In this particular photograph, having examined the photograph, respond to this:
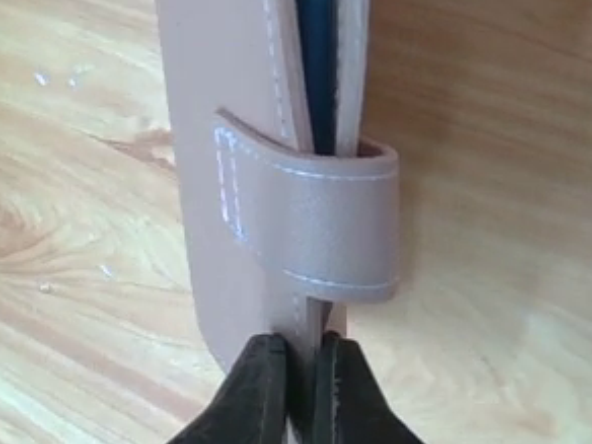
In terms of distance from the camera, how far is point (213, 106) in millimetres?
149

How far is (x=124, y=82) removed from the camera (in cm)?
21.1

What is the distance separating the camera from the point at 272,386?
4.56 inches

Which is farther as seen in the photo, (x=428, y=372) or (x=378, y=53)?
(x=428, y=372)

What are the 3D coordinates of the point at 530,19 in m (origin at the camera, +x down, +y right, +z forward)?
(-0.037, 0.043, 0.159)

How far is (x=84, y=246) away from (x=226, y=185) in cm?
10.9

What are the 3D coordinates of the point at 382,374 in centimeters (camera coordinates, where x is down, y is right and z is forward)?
(3.6, 2.1, 20.7)

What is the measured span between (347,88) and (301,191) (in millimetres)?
17

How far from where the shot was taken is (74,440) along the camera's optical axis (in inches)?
11.00

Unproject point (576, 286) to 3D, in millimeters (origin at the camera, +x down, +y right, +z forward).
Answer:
(13, 56, 174)

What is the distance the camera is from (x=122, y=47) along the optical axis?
0.207 meters

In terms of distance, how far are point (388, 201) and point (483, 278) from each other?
6.5cm

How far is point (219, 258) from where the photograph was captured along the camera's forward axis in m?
0.164

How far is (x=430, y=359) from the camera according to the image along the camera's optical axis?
19.9 centimetres

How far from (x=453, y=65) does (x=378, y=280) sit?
0.193 feet

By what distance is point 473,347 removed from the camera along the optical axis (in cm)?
19.2

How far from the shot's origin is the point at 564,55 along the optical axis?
158 mm

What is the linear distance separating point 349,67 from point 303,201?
0.067 feet

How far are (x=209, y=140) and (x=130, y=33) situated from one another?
0.063 metres
